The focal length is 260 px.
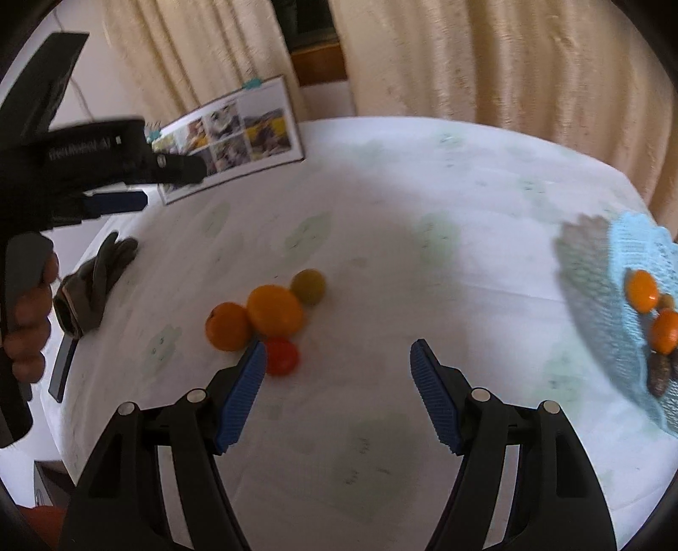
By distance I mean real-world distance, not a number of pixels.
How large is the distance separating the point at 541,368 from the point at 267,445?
0.636 feet

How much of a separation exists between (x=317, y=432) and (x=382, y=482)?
0.174 ft

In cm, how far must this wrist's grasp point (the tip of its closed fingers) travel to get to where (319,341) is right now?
5.7

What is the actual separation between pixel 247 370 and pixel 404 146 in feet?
1.164

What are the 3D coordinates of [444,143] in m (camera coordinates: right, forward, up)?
(0.158, 0.319, 0.197)

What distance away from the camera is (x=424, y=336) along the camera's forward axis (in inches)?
6.65

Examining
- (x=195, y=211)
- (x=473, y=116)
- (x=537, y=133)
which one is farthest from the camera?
(x=473, y=116)

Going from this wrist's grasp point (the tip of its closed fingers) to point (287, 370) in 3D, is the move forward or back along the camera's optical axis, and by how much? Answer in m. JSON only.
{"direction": "forward", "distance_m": 0.033}

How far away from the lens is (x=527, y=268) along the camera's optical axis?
17.8 centimetres

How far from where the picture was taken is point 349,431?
0.463 feet

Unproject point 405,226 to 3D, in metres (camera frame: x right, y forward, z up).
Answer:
(0.065, 0.235, 0.049)

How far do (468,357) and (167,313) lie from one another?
28.2cm

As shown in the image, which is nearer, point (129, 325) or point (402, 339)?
point (402, 339)

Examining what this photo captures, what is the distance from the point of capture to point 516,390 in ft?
0.419

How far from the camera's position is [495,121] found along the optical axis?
0.414 meters

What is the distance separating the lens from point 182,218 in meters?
0.356

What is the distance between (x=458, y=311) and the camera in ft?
0.570

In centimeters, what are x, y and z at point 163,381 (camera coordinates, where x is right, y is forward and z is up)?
(-15.8, 18.6, -9.4)

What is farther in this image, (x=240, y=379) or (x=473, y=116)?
(x=473, y=116)

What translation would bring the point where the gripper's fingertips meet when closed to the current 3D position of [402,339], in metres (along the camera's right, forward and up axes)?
(0.045, 0.042, -0.005)

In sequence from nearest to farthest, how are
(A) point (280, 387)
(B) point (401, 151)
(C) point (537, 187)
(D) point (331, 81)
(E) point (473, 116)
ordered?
(A) point (280, 387), (C) point (537, 187), (B) point (401, 151), (E) point (473, 116), (D) point (331, 81)

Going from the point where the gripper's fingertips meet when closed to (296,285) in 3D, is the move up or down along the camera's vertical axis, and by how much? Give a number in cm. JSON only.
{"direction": "up", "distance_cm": 3.1}

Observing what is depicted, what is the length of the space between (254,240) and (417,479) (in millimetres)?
262

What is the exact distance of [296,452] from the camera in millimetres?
138

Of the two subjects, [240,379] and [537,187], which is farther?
[537,187]

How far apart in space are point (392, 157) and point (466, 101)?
1.345 ft

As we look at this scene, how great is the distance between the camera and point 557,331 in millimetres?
140
